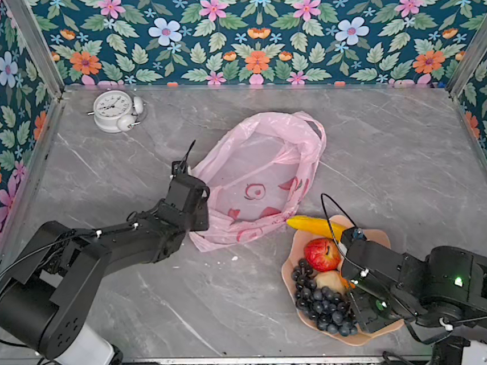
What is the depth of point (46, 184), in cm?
103.8
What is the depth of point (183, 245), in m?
0.930
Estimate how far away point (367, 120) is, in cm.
116.0
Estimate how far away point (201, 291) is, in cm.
86.8
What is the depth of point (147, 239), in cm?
62.8
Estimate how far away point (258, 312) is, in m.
0.842
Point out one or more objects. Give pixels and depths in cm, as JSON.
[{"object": "white alarm clock", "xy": [114, 111], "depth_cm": 111.9}]
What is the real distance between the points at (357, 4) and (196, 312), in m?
0.817
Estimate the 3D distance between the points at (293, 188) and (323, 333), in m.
0.308
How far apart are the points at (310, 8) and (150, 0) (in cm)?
40.8
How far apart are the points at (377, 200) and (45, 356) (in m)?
0.778
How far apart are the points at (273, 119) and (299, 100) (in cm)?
23.6
